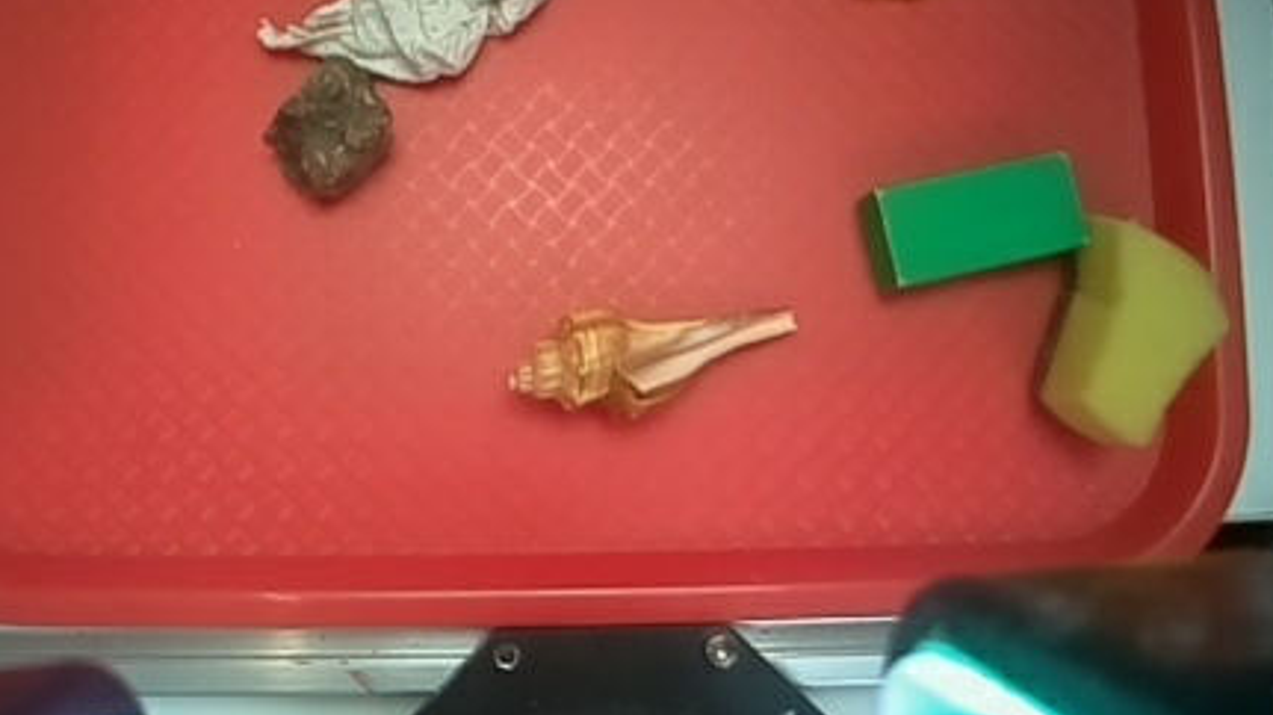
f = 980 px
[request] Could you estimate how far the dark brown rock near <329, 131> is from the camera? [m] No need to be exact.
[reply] Roughly 0.27 m.
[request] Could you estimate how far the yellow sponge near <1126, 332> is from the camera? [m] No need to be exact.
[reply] Roughly 0.27 m.
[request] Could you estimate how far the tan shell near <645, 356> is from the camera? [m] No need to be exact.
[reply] Roughly 0.27 m.
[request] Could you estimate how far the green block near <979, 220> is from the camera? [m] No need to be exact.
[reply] Roughly 0.28 m.
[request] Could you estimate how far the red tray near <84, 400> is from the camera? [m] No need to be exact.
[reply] Roughly 0.28 m.
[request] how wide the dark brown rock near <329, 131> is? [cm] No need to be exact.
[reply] 4 cm wide.
